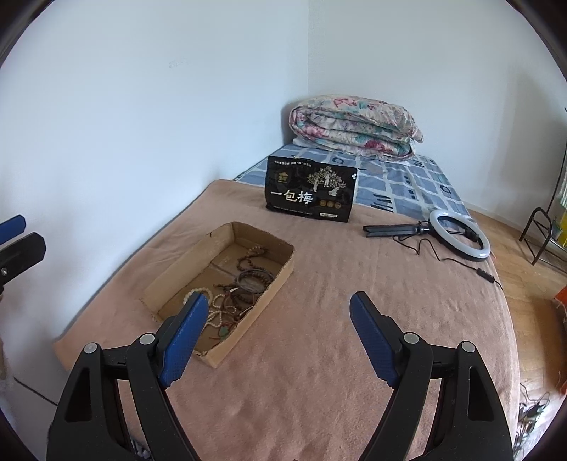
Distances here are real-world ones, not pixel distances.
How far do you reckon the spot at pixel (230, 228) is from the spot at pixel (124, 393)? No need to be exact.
399 millimetres

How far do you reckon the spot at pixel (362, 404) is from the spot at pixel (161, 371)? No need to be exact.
302 millimetres

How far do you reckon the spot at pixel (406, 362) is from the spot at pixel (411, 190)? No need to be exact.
926 millimetres

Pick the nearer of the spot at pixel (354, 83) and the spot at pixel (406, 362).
The spot at pixel (406, 362)

